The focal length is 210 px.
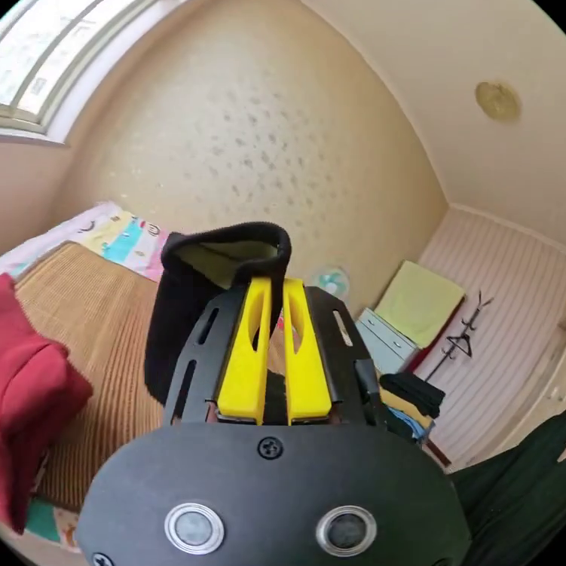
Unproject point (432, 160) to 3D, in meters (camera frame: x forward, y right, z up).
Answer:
(2.256, 2.086, 1.696)

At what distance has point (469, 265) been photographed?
2.37 meters

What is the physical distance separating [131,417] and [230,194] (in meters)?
1.71

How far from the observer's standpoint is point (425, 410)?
0.85 metres

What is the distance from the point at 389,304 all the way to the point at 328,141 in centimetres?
225.1

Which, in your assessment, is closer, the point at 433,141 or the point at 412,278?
the point at 433,141

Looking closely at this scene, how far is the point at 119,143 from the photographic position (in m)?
1.16

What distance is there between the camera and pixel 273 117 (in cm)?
151.1

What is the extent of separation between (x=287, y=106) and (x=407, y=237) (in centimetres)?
230.5

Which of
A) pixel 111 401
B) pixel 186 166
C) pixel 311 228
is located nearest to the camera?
pixel 111 401

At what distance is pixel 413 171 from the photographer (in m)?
2.27

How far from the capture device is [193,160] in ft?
4.79

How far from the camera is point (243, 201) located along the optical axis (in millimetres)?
1758

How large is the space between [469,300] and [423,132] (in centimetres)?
225.8

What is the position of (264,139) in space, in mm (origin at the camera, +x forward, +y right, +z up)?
(1579, -150, 1227)

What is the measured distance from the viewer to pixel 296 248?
207.1 centimetres

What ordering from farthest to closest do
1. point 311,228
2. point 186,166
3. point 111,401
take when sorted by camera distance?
point 311,228
point 186,166
point 111,401

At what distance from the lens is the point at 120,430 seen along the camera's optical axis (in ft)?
1.00

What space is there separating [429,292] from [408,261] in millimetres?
578

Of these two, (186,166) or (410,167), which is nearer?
(186,166)

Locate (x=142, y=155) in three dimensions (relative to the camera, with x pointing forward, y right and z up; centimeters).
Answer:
(128.4, -110.8, 100.6)

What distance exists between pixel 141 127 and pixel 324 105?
161.9 centimetres

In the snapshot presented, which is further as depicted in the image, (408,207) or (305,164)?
(408,207)
